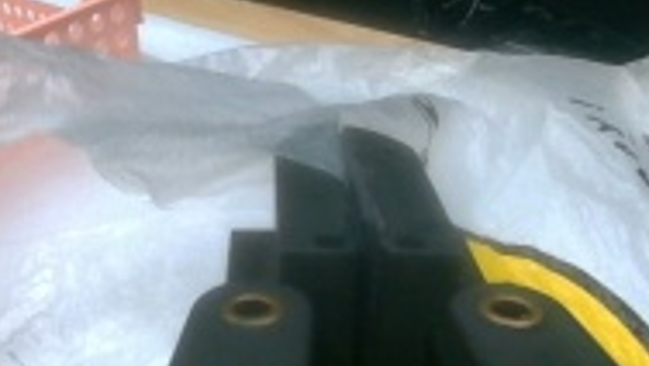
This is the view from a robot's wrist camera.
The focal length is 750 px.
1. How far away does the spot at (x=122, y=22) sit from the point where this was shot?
About 42 cm.
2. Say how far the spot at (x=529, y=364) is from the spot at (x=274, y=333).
About 2 cm.
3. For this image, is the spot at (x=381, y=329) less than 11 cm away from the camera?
Yes.
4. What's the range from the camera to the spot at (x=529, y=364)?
About 7 cm.
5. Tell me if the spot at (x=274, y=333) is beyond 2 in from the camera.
Yes.
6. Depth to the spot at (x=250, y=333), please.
About 7 cm.
